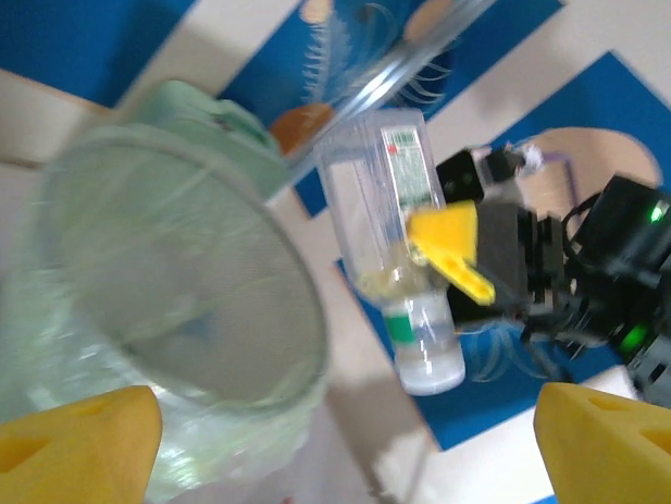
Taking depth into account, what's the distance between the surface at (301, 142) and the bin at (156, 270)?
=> 20.7 in or so.
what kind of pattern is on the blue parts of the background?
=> pale feathery, leaf-like line drawings
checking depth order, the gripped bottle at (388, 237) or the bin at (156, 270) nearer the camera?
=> The gripped bottle is nearer.
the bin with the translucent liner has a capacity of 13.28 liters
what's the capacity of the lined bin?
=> 13.28 liters
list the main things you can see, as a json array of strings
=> ["clear plastic bottle", "black robot gripper with yellow fingertips", "bin with a translucent liner", "metal bar", "blue and white patterned surface", "yellow gripper fingertips at the bottom corners"]
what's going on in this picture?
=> a black robot gripper with yellow fingertips is holding a clear plastic bottle upside down near a bin lined with a translucent bag. the surface behind has blue and white areas with pale feathery drawings, and two yellow fingertips of the camera's own gripper poke in at the bottom corners.
